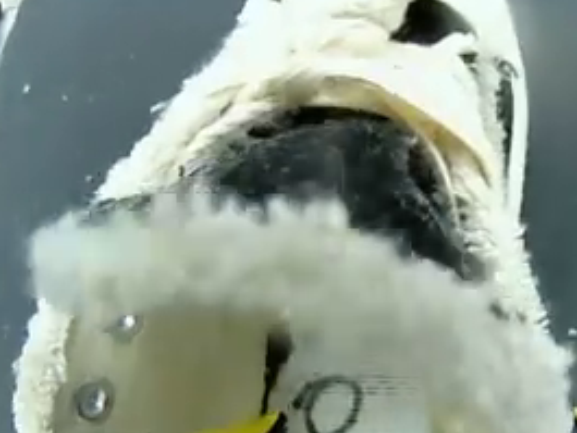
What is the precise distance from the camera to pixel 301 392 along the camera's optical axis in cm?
14.8

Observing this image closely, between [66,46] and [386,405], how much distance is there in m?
0.204

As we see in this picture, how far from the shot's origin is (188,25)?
0.578 ft

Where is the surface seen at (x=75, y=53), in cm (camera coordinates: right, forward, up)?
(-10.2, 18.6, 7.3)

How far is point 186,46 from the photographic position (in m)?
0.175

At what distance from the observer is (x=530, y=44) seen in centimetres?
15.2

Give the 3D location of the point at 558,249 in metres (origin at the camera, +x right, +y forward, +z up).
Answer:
(0.097, 0.146, -0.011)

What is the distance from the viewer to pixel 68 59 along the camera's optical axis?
0.187 meters

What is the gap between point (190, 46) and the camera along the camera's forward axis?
17.5 cm

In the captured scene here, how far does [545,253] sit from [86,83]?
200mm

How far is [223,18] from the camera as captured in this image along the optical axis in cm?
17.4

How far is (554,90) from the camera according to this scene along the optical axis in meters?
0.149

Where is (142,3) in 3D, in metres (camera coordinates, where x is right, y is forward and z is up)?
(-0.070, 0.182, 0.092)

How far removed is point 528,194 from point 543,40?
0.064 meters

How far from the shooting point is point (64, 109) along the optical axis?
18.5 centimetres
